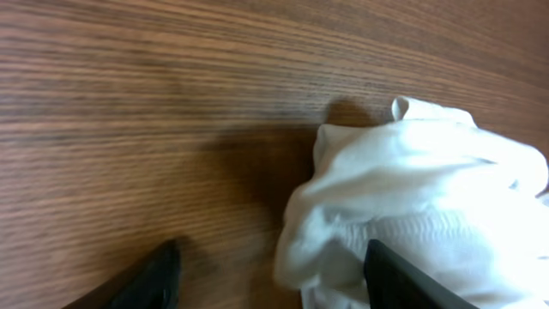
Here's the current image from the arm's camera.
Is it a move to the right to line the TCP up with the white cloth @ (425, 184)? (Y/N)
Y.

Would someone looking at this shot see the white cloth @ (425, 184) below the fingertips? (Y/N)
N.

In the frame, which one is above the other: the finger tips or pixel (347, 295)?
In the frame, the finger tips are above pixel (347, 295).

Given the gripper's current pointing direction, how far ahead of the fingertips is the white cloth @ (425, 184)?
The white cloth @ (425, 184) is 0.3 in ahead.

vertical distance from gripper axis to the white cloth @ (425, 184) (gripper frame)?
A correction of 0.9 in up.

